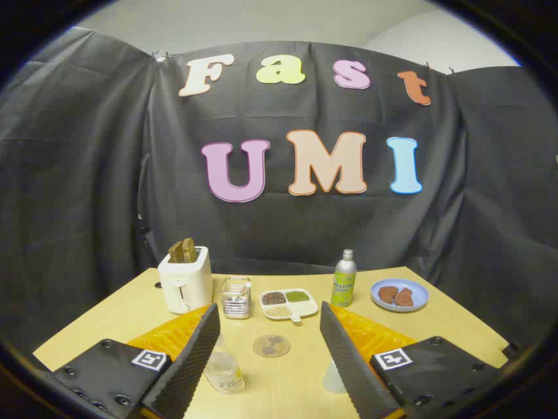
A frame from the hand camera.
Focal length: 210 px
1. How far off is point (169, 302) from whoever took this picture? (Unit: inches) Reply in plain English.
From the viewpoint of this photo, point (169, 302) is 18.6 in away.
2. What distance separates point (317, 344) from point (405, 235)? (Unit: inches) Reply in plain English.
The distance of point (317, 344) from point (405, 235) is about 29.6 in.
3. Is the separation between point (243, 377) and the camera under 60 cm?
yes
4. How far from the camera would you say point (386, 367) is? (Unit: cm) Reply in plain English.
Point (386, 367) appears at a camera distance of 5.0 cm.
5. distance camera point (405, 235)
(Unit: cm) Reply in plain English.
Point (405, 235) is at a depth of 89.0 cm.
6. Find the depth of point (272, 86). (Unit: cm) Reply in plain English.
Point (272, 86) is at a depth of 88.2 cm.
